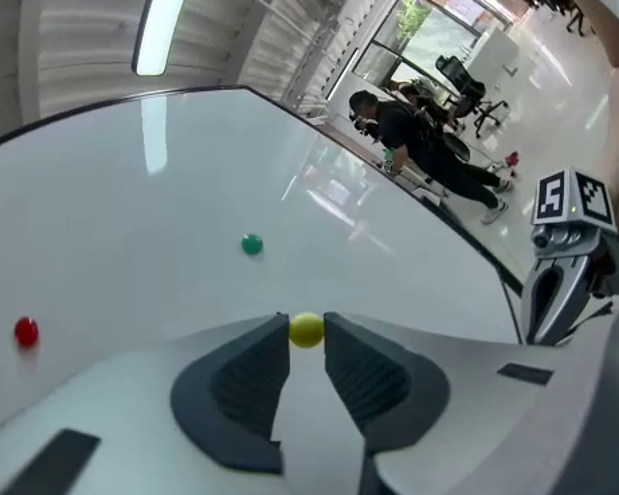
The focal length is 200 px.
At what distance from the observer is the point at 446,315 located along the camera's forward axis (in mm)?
264

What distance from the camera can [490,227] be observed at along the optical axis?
123.7 centimetres

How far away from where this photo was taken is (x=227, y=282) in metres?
0.173

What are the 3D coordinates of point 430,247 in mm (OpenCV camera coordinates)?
(224, 6, 348)

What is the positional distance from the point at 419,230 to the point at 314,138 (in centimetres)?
29.1

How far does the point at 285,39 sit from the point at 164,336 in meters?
3.619

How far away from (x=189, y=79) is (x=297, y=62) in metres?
2.328

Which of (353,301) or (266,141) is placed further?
(266,141)

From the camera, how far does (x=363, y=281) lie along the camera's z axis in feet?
0.783

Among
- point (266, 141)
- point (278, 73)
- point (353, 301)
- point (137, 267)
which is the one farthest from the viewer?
point (278, 73)

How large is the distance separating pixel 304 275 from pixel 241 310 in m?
0.072

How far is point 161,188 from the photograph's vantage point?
0.185 meters

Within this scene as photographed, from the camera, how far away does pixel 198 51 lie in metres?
1.260

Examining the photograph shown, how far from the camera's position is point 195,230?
0.183m

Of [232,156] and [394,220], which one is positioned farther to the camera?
[394,220]

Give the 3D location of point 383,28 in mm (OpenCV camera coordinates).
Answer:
(1343, -3767, 2166)

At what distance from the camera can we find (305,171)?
0.312 meters
